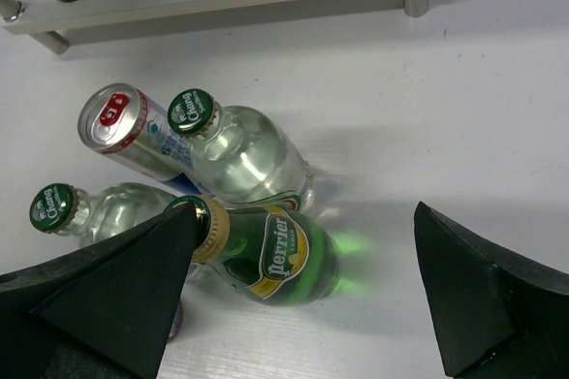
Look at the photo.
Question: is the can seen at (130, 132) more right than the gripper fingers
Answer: No

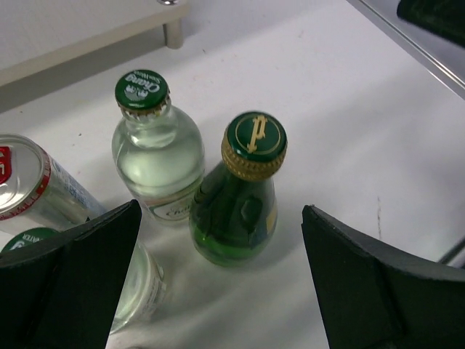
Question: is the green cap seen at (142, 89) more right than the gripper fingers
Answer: No

